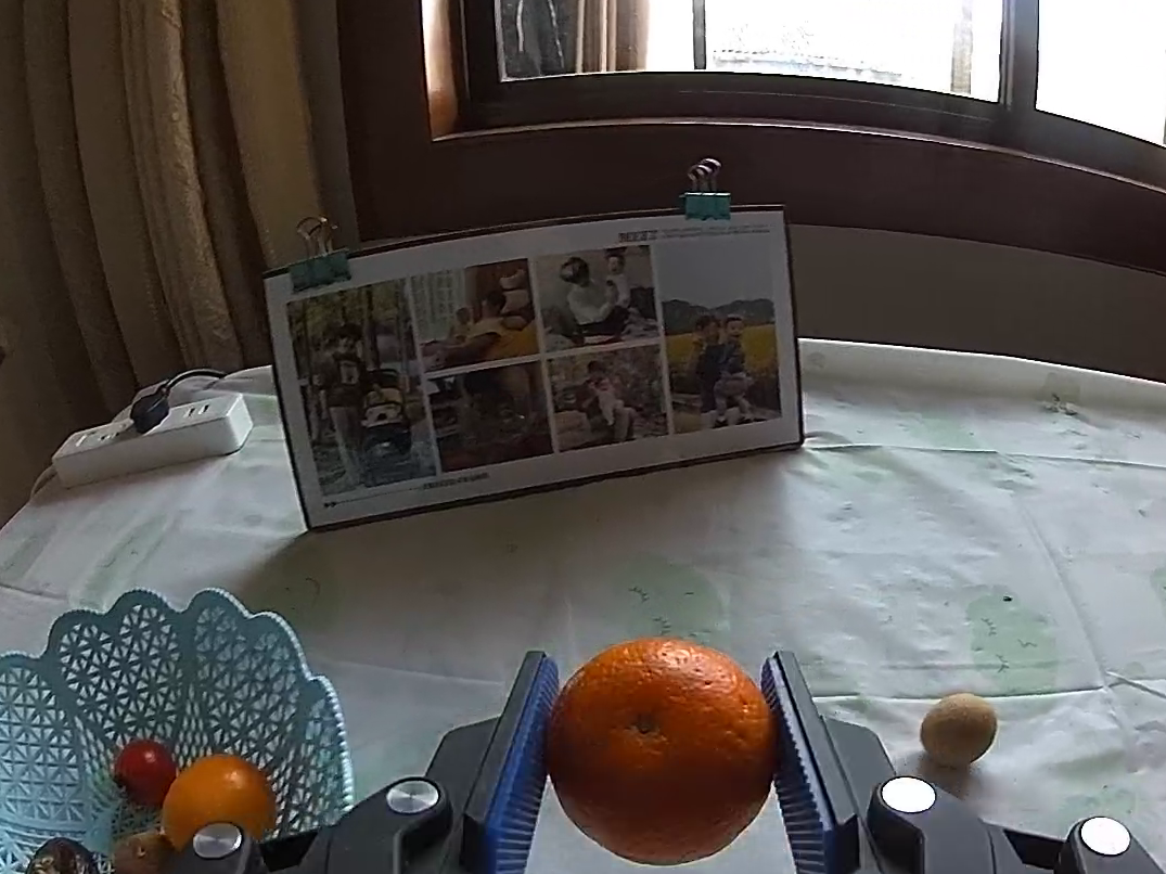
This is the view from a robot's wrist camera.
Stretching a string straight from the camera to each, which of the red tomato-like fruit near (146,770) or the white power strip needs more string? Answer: the white power strip
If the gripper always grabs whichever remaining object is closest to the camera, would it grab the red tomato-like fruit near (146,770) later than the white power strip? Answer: no
